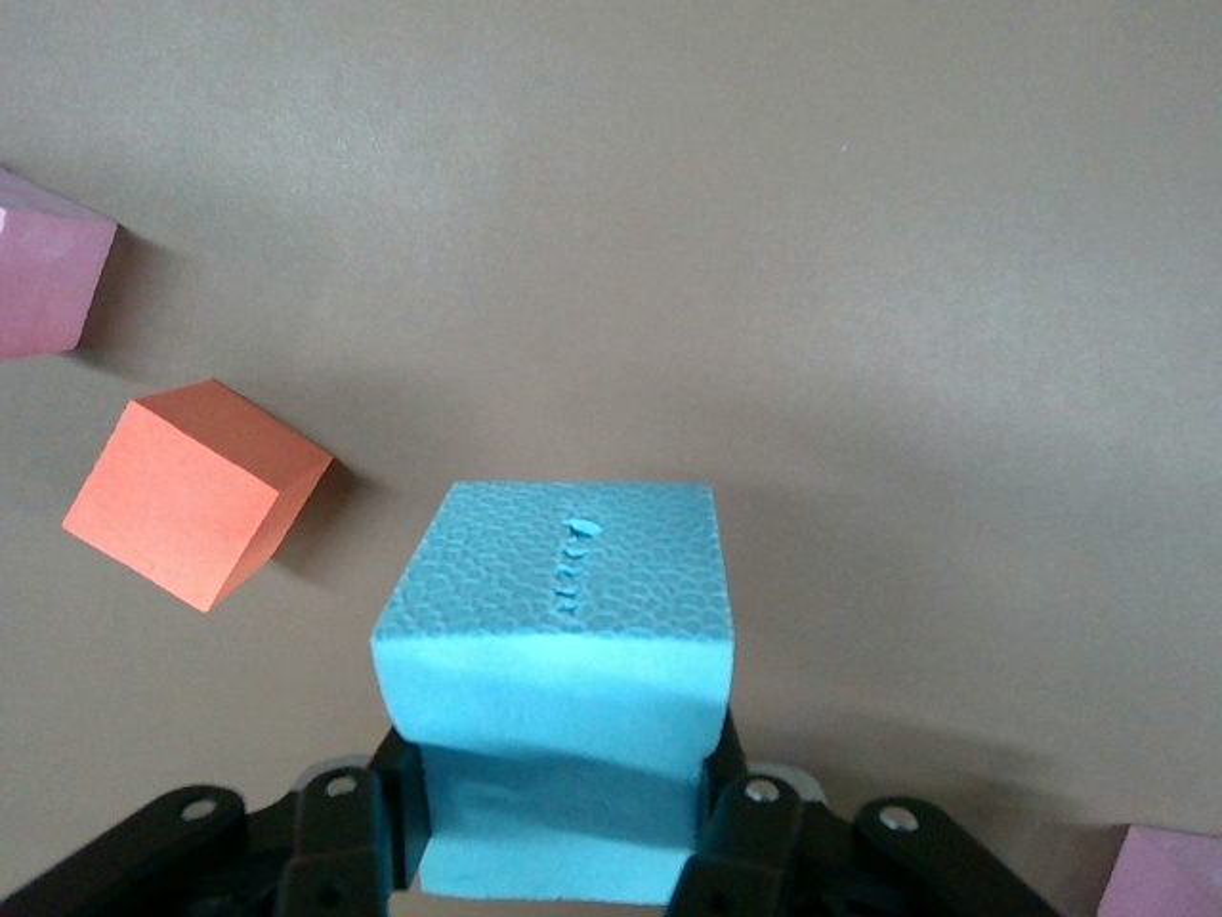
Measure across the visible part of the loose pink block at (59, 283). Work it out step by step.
Real span ≈ 6.2 cm
Edges: (59, 197), (59, 352)
Apparent span = 352 - 197 = 155 px
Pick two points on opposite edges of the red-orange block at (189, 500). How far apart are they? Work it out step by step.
Real span ≈ 8.2 cm
Edges: (144, 576), (249, 401)
Apparent span = √((249 - 144)² + (576 - 401)²) = 204 px
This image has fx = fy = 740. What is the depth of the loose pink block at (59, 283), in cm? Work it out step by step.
Depth = focal length · real span / apparent span = 740 · 6.2 / 155 = 29.6 cm
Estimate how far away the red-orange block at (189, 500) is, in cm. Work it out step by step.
Depth = focal length · real span / apparent span = 740 · 8.2 / 204 = 29.7 cm
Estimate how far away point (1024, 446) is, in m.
0.337
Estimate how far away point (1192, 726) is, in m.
0.375
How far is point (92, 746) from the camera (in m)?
0.363
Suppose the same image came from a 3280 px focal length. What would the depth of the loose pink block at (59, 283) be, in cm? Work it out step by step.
Depth = focal length · real span / apparent span = 3280 · 6.2 / 155 = 131.2 cm
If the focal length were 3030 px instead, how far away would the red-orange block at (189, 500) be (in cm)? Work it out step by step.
Depth = focal length · real span / apparent span = 3030 · 8.2 / 204 = 121.8 cm
